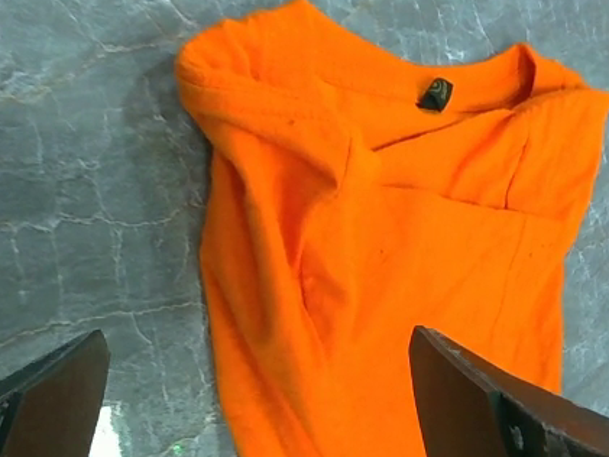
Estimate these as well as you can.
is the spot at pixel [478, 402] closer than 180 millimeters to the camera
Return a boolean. true
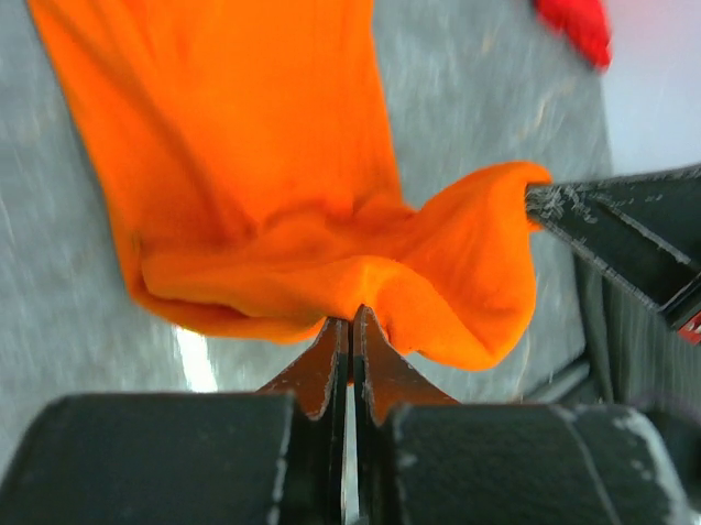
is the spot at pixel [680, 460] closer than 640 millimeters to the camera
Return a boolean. true
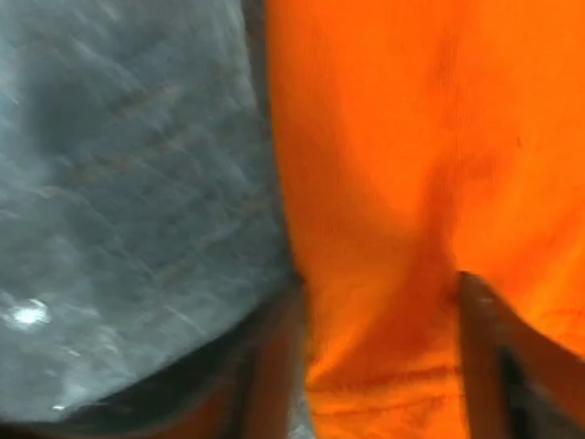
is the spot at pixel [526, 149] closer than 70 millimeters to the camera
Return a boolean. false
